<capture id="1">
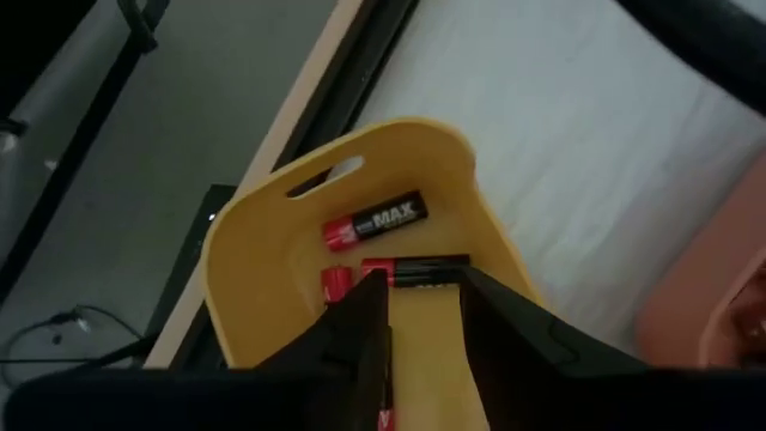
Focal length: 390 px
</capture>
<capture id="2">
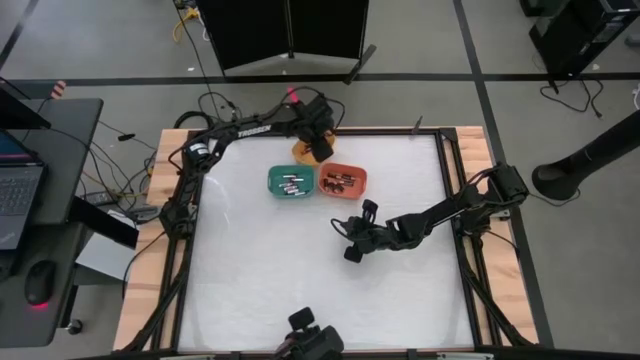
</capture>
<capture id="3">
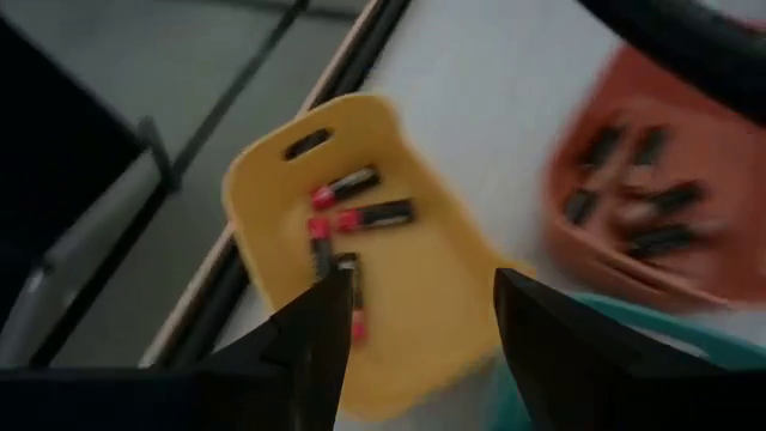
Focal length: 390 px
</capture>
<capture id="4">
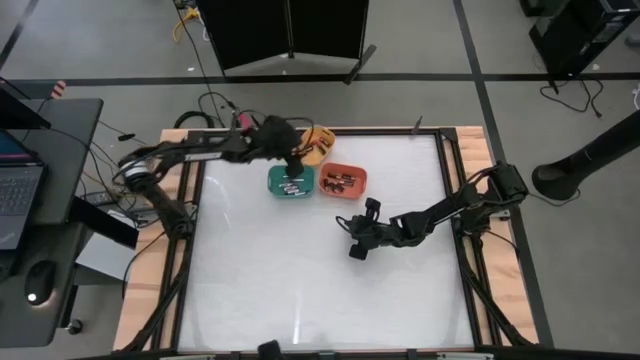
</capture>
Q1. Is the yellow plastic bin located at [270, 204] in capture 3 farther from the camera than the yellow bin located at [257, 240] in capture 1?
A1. Yes.

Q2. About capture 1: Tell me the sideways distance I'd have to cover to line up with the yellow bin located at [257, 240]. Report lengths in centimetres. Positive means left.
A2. 6.3

